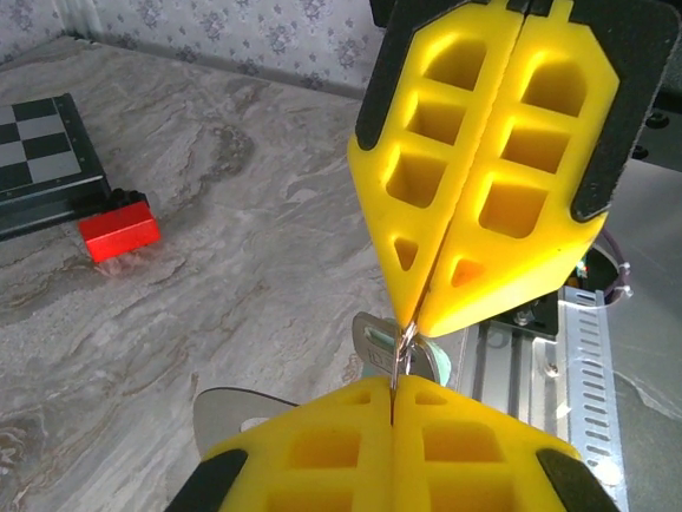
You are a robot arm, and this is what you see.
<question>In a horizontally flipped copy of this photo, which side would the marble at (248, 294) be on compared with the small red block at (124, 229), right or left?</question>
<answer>left</answer>
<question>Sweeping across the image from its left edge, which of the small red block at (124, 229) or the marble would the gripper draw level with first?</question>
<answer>the small red block</answer>
